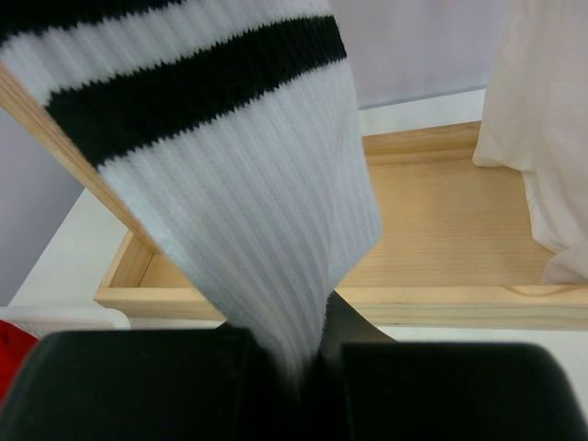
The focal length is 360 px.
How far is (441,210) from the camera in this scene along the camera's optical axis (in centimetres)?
41.8

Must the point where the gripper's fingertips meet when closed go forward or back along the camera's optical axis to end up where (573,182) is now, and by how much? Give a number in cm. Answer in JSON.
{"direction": "forward", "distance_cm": 15.4}

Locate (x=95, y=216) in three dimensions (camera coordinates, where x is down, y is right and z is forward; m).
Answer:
(-0.008, -0.357, 0.624)

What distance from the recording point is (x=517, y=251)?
1.182 ft

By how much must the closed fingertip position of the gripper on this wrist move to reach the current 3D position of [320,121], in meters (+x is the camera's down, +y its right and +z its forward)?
(-0.040, 0.003, -0.075)

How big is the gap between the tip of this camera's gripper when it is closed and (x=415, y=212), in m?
0.311

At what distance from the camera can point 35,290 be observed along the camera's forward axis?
546 millimetres

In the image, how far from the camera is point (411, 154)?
18.24 inches

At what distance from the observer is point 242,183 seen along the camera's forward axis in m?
0.060

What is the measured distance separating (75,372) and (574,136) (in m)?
0.368

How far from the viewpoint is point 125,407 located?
0.030m

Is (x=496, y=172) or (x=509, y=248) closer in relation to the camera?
(x=509, y=248)

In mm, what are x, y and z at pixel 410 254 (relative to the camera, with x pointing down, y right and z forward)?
(37, 123, 395)

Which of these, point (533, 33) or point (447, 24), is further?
point (447, 24)

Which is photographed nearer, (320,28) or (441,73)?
(320,28)

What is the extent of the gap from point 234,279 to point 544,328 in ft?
1.134

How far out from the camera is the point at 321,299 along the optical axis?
3.04 inches

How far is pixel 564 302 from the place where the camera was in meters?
0.276

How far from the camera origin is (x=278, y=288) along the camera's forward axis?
68mm

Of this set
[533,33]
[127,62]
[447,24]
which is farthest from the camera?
[447,24]

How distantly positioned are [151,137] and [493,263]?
0.383 metres

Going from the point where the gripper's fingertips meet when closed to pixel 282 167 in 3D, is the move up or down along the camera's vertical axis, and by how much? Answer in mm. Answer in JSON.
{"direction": "up", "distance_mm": 29}

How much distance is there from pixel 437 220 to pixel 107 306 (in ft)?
1.335

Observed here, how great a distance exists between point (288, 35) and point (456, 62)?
1.870 feet

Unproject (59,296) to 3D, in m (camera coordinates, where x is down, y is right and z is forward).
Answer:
(0.111, -0.352, 0.522)

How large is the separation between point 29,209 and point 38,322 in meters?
0.393

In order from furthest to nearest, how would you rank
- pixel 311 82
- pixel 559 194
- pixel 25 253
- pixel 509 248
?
pixel 25 253 > pixel 509 248 > pixel 559 194 > pixel 311 82
